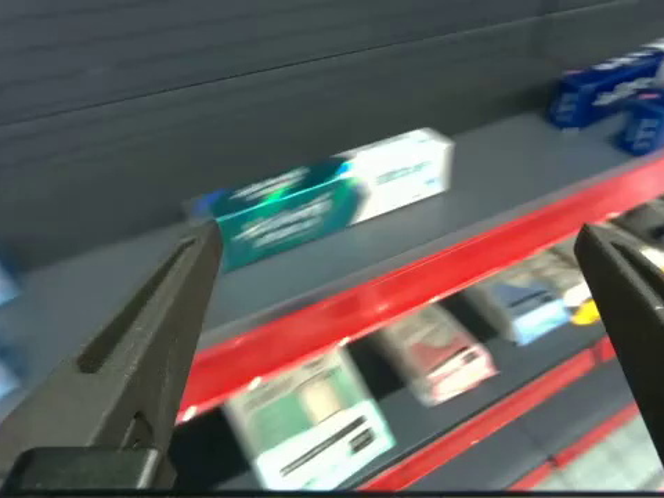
**Question:** At which pixel can you see a shelf, and how far away, in centimeters?
**Answer:** (520, 174), 42.8cm

